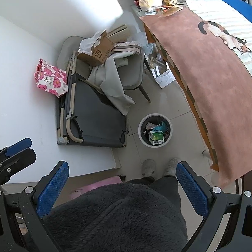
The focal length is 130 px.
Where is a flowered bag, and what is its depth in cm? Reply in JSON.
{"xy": [51, 81], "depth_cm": 57.2}
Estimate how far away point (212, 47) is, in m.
0.38
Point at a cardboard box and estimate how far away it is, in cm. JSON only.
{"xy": [102, 47], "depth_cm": 73.8}
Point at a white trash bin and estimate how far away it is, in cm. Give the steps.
Location: (142, 139)
Endpoints: (155, 113), (155, 148)
Size in pixels = 148 − 113 = 35 px
True size ≈ 24.8 cm
Distance = focal length × true size / size in pixels = 130 × 24.8 / 35 = 92.1 cm
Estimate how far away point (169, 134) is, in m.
0.84
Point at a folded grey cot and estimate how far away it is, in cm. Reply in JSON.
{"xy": [92, 117], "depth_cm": 81.1}
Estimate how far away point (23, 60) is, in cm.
52.3
